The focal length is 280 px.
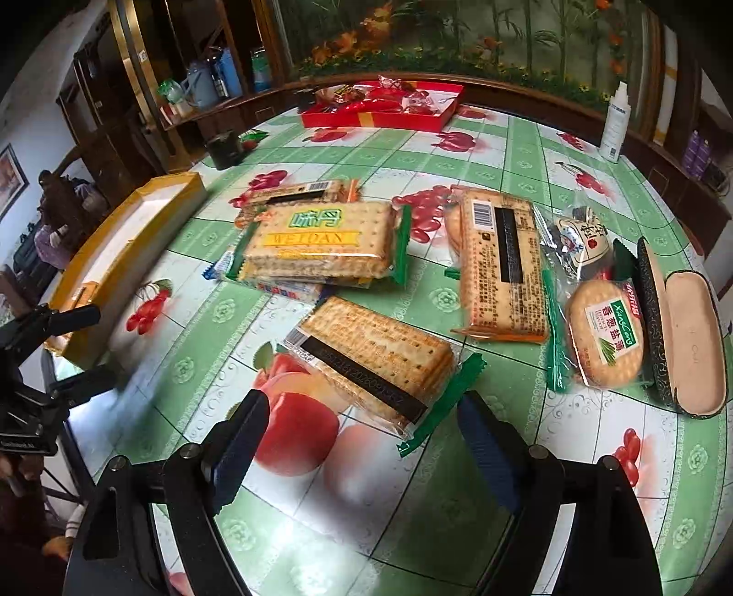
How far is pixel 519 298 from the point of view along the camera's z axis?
15.1 centimetres

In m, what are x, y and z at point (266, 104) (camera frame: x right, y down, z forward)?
(-0.518, -1.147, 1.138)

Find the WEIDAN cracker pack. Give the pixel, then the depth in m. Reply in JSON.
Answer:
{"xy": [321, 243], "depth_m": 0.148}

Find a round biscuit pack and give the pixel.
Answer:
(605, 330)

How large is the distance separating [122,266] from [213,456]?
28.1 centimetres

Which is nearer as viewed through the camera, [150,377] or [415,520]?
[415,520]

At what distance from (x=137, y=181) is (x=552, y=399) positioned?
418.9 centimetres

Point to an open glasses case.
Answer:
(692,339)

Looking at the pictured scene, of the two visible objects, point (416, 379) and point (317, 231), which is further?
point (317, 231)

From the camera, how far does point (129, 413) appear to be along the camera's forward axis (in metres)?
0.164

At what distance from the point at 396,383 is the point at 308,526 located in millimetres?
93

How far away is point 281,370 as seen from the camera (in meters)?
0.173

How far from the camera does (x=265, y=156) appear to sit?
38.6 centimetres

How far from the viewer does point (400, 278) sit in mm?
145

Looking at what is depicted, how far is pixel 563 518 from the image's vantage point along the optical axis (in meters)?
0.095

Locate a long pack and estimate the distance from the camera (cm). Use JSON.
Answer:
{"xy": [504, 266], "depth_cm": 15.8}

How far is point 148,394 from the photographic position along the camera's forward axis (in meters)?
0.172

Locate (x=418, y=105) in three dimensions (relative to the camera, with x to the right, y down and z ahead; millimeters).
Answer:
(99, -372, 387)

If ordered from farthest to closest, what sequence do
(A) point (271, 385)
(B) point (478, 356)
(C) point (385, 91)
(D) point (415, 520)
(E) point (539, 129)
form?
(C) point (385, 91) > (E) point (539, 129) > (A) point (271, 385) > (B) point (478, 356) > (D) point (415, 520)

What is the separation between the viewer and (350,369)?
13.7 cm

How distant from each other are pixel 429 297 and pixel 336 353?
0.082 meters
